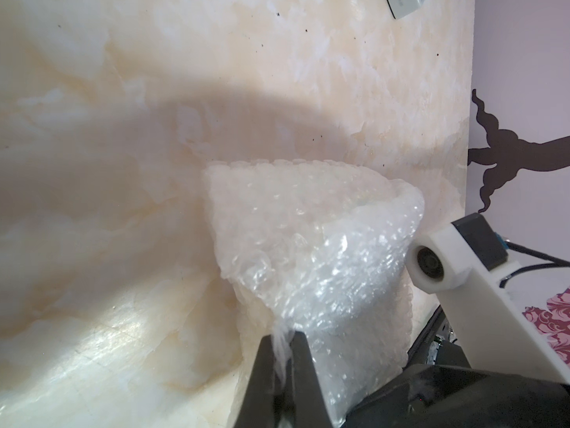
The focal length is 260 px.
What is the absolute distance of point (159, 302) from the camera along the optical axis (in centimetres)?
12.1

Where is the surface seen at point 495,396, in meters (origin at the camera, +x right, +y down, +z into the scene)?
(0.086, 0.070, 0.112)

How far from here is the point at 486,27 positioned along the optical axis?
1.652ft

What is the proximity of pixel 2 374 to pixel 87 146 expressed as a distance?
77mm

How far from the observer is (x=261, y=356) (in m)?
0.081

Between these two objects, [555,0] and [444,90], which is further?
[555,0]

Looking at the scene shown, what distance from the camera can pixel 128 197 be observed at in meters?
0.107

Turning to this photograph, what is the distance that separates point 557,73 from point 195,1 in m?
0.639

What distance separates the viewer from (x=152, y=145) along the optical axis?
11.1 centimetres

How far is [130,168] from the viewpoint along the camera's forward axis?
4.18 inches

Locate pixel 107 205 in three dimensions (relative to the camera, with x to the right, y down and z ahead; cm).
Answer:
(-7.1, -0.3, 10.2)

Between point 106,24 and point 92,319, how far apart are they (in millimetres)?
107

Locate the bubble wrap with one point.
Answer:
(319,242)

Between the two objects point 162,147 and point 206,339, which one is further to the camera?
point 206,339

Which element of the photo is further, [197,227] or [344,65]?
[344,65]

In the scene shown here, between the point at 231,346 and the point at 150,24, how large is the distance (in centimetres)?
15.6

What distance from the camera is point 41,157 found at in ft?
0.283

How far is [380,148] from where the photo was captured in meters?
0.266
